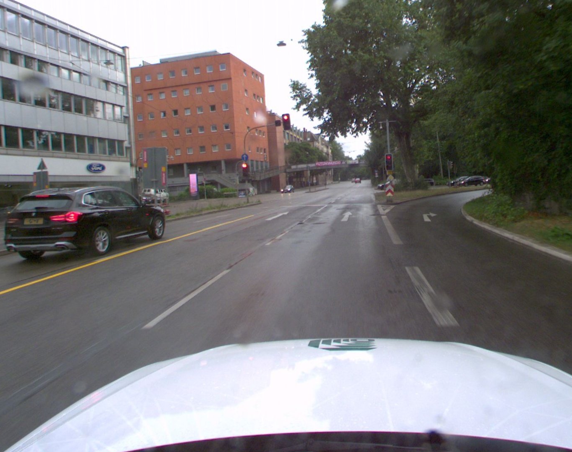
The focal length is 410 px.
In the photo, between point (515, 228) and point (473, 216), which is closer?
point (515, 228)

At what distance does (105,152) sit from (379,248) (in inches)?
1490

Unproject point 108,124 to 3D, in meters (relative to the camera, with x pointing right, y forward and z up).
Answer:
(-16.92, 41.06, 9.81)

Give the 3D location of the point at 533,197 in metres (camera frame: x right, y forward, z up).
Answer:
(9.73, 14.84, 1.09)

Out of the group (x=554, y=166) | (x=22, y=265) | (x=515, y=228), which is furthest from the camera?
(x=554, y=166)

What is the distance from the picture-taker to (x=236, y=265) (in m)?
7.90

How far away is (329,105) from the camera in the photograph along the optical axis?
39.2 metres

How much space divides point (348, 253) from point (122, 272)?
433 centimetres

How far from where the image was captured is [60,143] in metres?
44.1

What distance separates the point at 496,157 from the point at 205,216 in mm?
14779

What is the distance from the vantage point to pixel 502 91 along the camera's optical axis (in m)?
10.6

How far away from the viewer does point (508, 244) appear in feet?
29.9

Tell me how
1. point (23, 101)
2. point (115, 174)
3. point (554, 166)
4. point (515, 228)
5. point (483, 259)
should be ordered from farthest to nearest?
point (115, 174) > point (23, 101) > point (554, 166) > point (515, 228) > point (483, 259)

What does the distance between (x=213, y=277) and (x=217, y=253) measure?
237cm

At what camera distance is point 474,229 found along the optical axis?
12471 mm

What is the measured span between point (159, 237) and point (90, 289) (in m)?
6.59

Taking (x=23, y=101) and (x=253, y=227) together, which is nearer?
(x=253, y=227)

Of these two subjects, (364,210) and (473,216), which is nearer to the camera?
(473,216)

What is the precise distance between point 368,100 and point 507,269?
2960 cm

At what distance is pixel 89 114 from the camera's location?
144 feet

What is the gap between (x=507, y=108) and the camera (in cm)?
1093

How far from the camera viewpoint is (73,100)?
3934 centimetres

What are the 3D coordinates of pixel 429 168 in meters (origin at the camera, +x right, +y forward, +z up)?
(27.71, 74.59, 10.89)
